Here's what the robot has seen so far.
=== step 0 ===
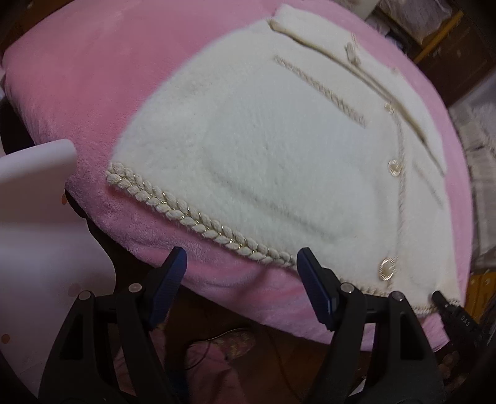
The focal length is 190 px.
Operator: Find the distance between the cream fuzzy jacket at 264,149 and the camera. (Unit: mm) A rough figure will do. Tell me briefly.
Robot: It's 174 mm away.
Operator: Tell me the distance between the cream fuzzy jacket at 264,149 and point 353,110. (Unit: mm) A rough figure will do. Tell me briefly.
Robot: The distance is about 172 mm.
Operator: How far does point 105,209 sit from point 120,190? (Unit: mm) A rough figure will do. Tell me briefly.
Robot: Approximately 25 mm.
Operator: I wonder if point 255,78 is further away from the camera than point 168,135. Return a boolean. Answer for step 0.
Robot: True
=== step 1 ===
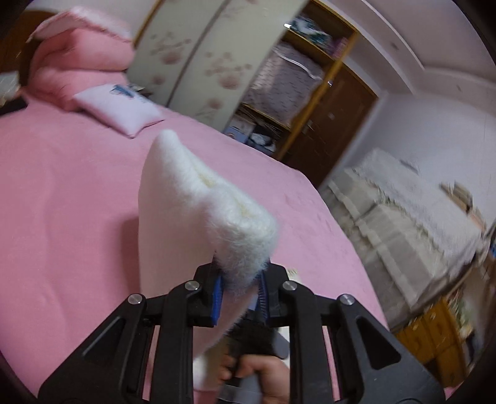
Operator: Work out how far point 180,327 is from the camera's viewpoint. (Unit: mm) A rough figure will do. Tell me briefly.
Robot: About 55 mm.
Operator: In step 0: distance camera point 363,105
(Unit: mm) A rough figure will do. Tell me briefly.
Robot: Maybe 234 mm.
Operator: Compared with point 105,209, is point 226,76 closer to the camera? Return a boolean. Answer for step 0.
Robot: False
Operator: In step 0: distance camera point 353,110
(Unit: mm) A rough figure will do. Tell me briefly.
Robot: Looks like 223 mm.
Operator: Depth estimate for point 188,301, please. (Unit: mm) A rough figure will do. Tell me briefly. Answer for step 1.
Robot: It's about 72 mm away.
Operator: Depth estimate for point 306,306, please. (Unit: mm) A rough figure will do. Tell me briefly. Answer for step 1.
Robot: Depth: 67 mm.
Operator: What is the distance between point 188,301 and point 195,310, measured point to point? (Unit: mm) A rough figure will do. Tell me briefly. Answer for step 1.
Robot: Just about 5 mm.
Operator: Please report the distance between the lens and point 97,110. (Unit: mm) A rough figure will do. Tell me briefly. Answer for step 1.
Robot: Estimated at 691 mm.
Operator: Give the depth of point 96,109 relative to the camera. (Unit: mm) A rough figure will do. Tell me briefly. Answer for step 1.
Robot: Maybe 686 mm.
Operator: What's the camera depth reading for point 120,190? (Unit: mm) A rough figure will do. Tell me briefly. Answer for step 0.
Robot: I'd say 137 mm.
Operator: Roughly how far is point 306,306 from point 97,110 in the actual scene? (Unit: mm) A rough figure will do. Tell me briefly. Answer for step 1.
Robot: Straight line: 1135 mm.
